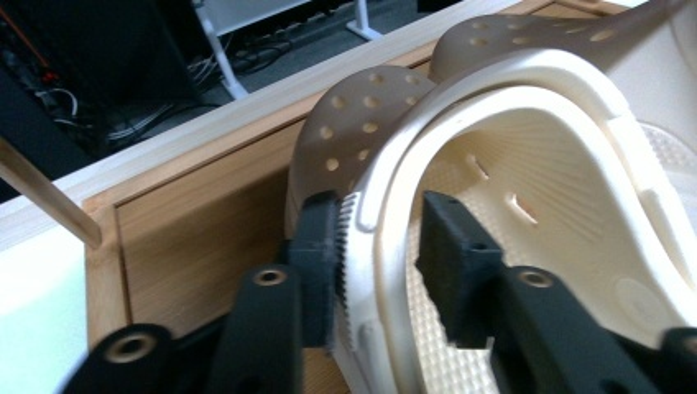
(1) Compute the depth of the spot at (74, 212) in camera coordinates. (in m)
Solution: 0.21
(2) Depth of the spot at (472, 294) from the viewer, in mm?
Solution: 76
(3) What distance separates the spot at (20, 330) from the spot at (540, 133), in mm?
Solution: 288
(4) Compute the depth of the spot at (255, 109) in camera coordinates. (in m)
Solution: 0.34
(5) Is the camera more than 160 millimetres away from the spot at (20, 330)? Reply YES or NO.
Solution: YES
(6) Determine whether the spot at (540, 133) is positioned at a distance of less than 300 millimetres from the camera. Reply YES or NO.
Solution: YES
